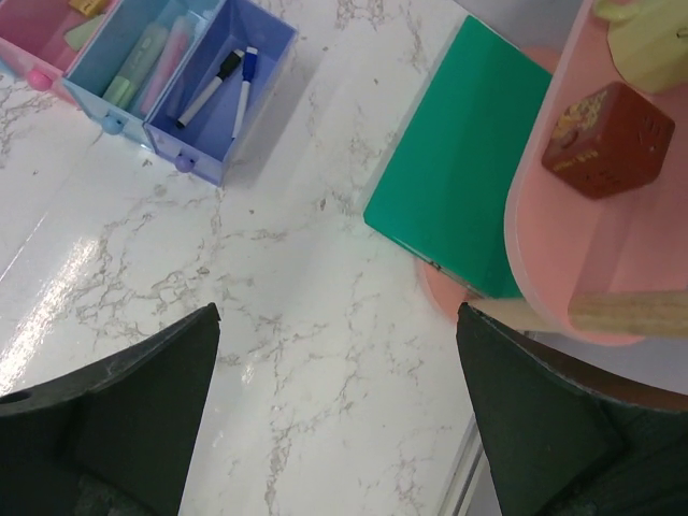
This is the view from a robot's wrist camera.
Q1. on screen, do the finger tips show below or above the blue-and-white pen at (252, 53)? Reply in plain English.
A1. In the photo, the finger tips are below the blue-and-white pen at (252, 53).

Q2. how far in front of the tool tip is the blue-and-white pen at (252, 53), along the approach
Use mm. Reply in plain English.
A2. The forward distance from the fingertips along the approach axis to the blue-and-white pen at (252, 53) is 394 mm.

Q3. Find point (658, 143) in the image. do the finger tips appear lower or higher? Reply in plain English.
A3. The finger tips are lower in the image.

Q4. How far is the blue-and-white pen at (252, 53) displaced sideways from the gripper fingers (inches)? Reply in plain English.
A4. In the left-right direction, the blue-and-white pen at (252, 53) is displaced from the claw by 3.7 in to the left.

